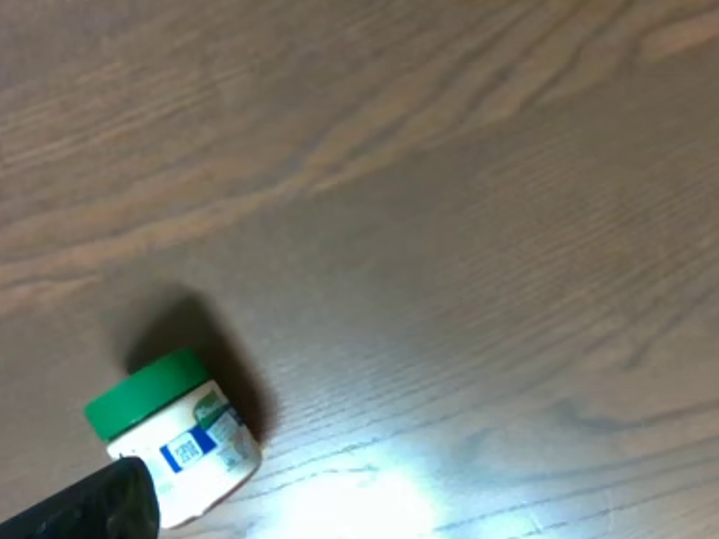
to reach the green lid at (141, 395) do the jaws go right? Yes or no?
no
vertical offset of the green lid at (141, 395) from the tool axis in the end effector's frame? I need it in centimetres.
12.1 centimetres down
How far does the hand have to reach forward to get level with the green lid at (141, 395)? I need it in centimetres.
19.9 centimetres
